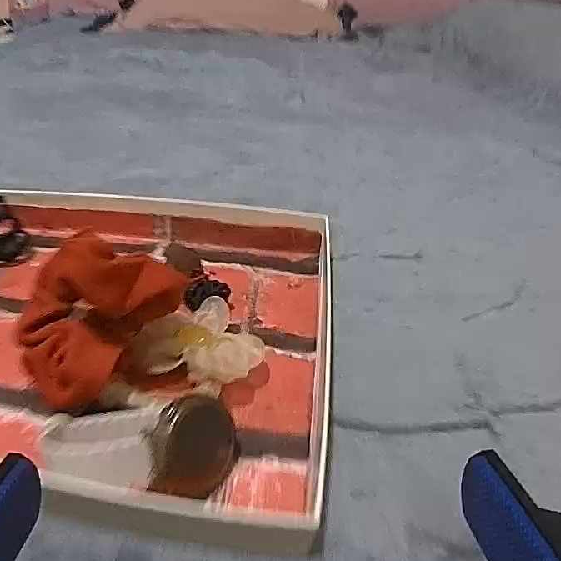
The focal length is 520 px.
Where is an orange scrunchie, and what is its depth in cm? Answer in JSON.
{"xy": [72, 357], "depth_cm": 22.4}
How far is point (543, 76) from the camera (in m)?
0.77
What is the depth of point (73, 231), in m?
0.39
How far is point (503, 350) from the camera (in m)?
0.30
